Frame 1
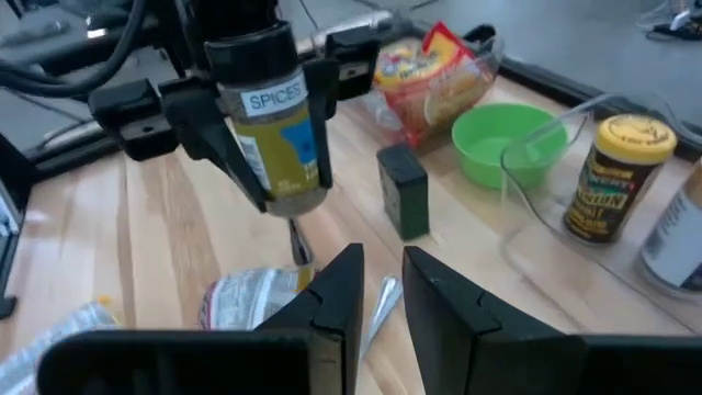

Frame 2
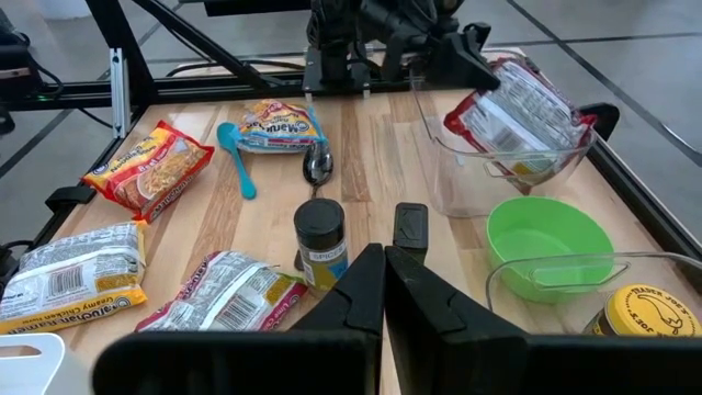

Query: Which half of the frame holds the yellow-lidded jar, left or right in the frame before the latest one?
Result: right
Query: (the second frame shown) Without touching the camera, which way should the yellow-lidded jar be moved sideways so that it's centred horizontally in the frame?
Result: left
